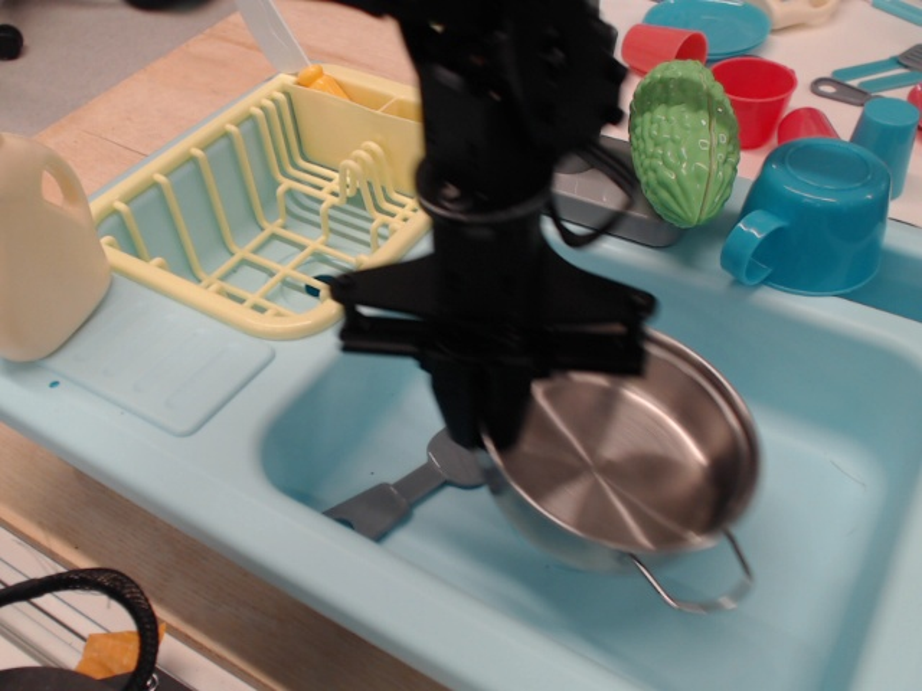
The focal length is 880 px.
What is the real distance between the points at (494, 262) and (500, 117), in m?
0.050
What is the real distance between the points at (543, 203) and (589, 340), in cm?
6.4
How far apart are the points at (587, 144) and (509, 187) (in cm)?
2.4
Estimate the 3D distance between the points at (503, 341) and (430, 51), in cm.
9.9
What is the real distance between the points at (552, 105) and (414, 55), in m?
0.042
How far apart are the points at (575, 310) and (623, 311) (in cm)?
1.4
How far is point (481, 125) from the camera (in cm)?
21.5
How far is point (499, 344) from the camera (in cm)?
28.3
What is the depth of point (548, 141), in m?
0.217
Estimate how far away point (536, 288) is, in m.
0.274
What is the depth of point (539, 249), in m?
0.273
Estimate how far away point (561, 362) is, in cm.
28.4
